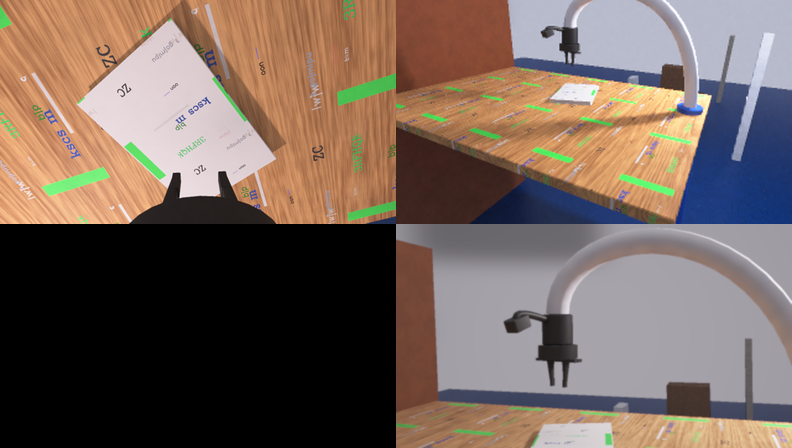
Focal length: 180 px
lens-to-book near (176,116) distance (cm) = 24.3
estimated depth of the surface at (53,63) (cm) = 23.3
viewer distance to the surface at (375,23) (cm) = 22.2
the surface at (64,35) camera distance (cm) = 22.2
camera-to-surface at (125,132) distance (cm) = 25.0
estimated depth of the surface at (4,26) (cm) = 21.8
